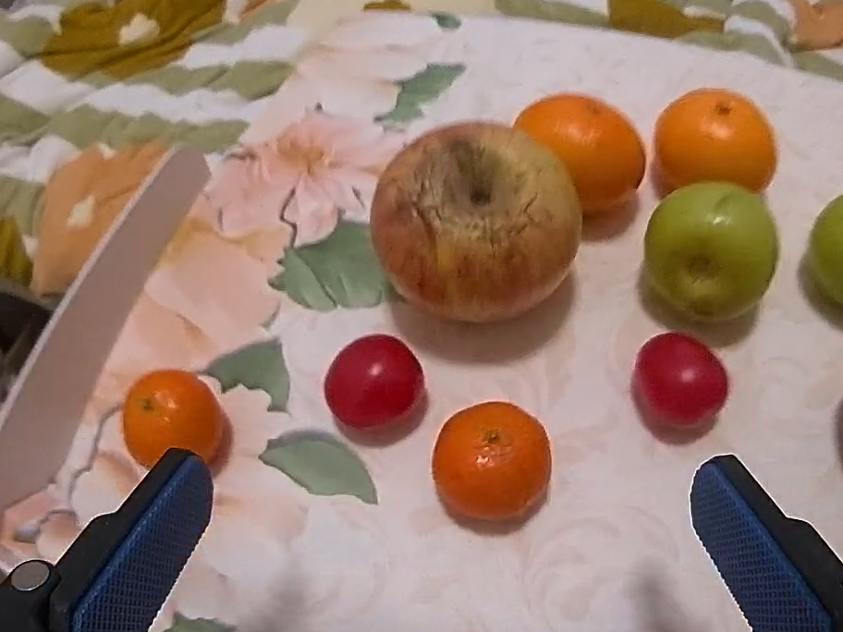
1. If the robot grabbed at the view's centre and missed the white tray @ (90, 338), which way should the next attempt move, left or right?
Left.
2. To slide the white tray @ (90, 338) away from the centre of the photo, which side of it should you push on, left or right?
Right.
